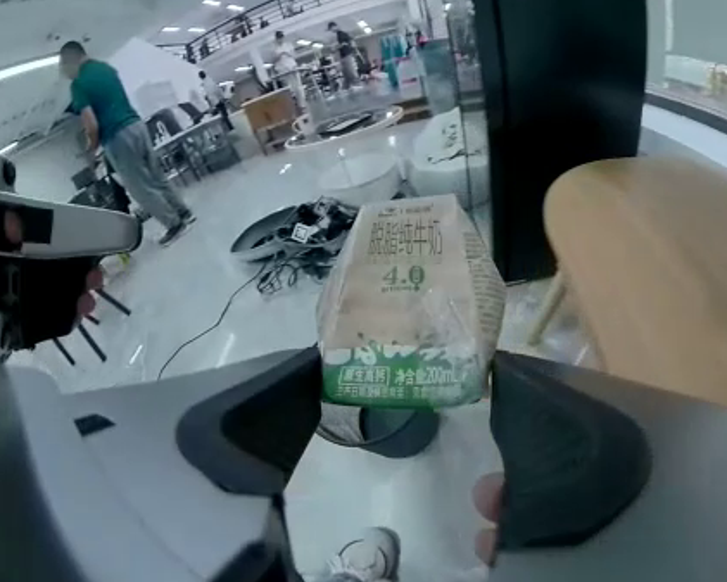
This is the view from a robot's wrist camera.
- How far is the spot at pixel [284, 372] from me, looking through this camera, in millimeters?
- I'd estimate 77mm.
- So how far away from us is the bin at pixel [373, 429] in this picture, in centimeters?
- Maybe 61.3cm.
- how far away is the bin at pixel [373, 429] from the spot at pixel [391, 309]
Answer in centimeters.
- 60.7cm or so.
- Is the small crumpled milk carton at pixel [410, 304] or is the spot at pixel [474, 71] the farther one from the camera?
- Probably the spot at pixel [474, 71].
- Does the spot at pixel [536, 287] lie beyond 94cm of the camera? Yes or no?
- no
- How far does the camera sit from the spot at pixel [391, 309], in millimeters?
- Around 99mm.
